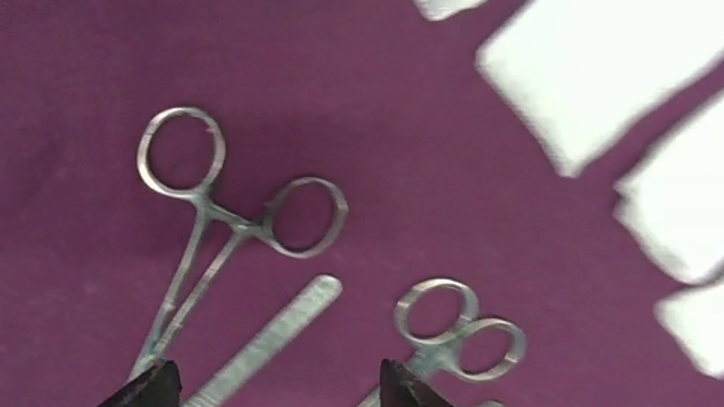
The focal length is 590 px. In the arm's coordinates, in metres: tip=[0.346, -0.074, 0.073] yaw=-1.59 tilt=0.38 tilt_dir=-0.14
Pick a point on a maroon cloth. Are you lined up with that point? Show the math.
Maroon cloth: at (5, 45)
Spot straight below the gripper: (279, 276)
Error right in the image ≈ -0.072 m
Error up in the image ≈ 0.072 m
Image right, in the arm's axes = (cos(yaw), sin(yaw)) = (cos(-1.59), sin(-1.59)) = (-0.019, -1.000)
Image up, in the arm's axes = (-sin(yaw), cos(yaw)) = (1.000, -0.019)
Move = error right × image right + error up × image up = -0.072 × (-0.019, -1.000) + 0.072 × (1.000, -0.019) = (0.073, 0.071) m
New position = tip + move = (0.346, -0.074) + (0.073, 0.071) = (0.419, -0.003) m
Length of the move = √(0.073² + 0.071²) = 0.102 m
Lined up (within 0.02 m)? 0.102 ≥ 0.02, so no
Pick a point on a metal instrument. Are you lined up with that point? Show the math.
Metal instrument: at (319, 296)
Spot straight below the gripper: (279, 276)
Error right in the image ≈ 0.013 m
Error up in the image ≈ -0.008 m
Image right, in the arm's axes = (cos(yaw), sin(yaw)) = (cos(-1.59), sin(-1.59)) = (-0.019, -1.000)
Image up, in the arm's axes = (-sin(yaw), cos(yaw)) = (1.000, -0.019)
Move = error right × image right + error up × image up = 0.013 × (-0.019, -1.000) + (-0.008) × (1.000, -0.019) = (-0.008, -0.013) m
New position = tip + move = (0.346, -0.074) + (-0.008, -0.013) = (0.338, -0.087) m
Length of the move = √((-0.008)² + (-0.013)²) = 0.015 m
Lined up (within 0.02 m)? 0.015 < 0.02, so yes
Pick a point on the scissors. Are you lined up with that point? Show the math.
Scissors: at (434, 353)
Spot straight below the gripper: (279, 276)
Error right in the image ≈ 0.056 m
Error up in the image ≈ -0.033 m
Image right, in the arm's axes = (cos(yaw), sin(yaw)) = (cos(-1.59), sin(-1.59)) = (-0.019, -1.000)
Image up, in the arm's axes = (-sin(yaw), cos(yaw)) = (1.000, -0.019)
Move = error right × image right + error up × image up = 0.056 × (-0.019, -1.000) + (-0.033) × (1.000, -0.019) = (-0.034, -0.055) m
New position = tip + move = (0.346, -0.074) + (-0.034, -0.055) = (0.312, -0.129) m
Length of the move = √((-0.034)² + (-0.055)²) = 0.065 m
Lined up (within 0.02 m)? 0.065 ≥ 0.02, so no
